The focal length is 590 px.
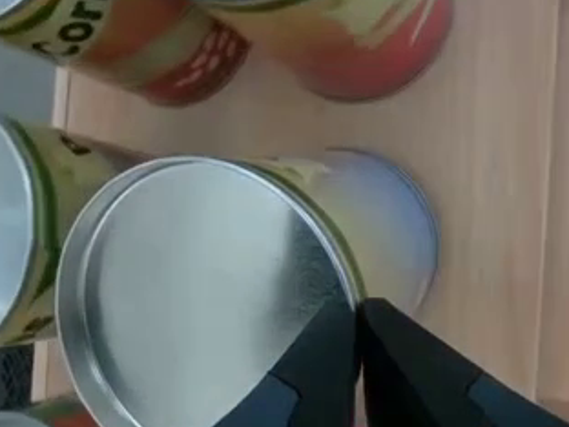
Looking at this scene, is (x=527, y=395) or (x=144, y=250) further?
(x=527, y=395)

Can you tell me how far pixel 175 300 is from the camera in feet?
0.40

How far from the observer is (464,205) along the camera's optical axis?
18.6 cm

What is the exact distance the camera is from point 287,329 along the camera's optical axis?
115 mm

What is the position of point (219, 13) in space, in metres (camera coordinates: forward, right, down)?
(0.126, -0.014, -0.042)

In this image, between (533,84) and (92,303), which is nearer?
(92,303)

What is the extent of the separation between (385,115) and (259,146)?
46 millimetres

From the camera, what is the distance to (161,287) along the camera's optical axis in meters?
0.12

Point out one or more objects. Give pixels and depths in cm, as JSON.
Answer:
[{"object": "silvery round can tops", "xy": [197, 300], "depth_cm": 12.1}]

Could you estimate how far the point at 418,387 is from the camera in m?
0.07

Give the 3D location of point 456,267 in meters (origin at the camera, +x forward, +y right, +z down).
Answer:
(0.187, 0.055, 0.017)

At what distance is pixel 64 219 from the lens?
0.465 ft

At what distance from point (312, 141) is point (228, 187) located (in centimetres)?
9.1

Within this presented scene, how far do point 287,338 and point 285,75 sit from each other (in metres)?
0.12

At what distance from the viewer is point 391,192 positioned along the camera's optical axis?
0.17 metres

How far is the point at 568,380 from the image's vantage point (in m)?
0.21

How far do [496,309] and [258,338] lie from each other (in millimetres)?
97
